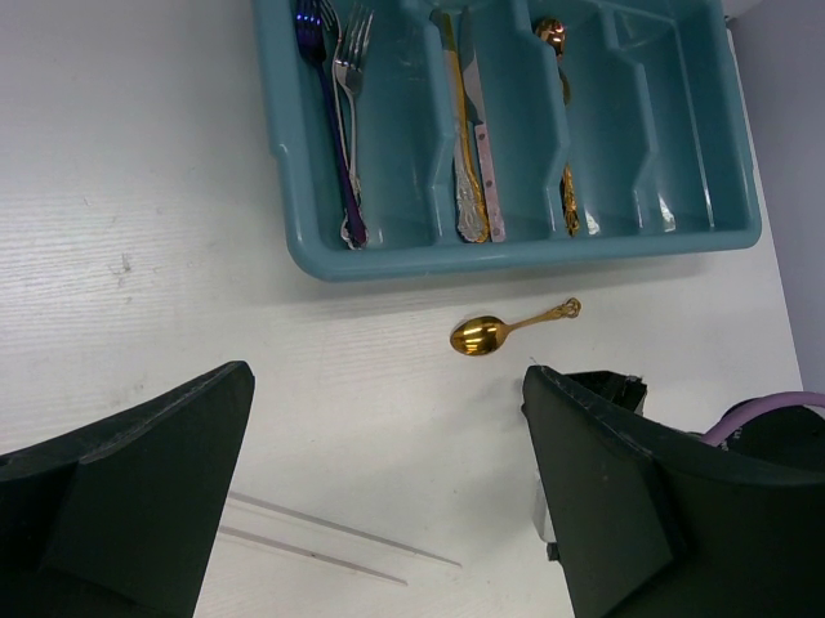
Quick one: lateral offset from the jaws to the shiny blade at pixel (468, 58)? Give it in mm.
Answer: My estimate is 62 millimeters to the right.
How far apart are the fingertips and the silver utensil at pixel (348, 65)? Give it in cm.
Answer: Something like 35.1 centimeters.
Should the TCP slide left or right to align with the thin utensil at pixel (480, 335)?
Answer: Pretty sure it's right.
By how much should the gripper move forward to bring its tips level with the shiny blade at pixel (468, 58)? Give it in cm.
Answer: Approx. 41.7 centimeters.
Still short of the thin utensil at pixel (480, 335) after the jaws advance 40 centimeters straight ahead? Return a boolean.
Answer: False
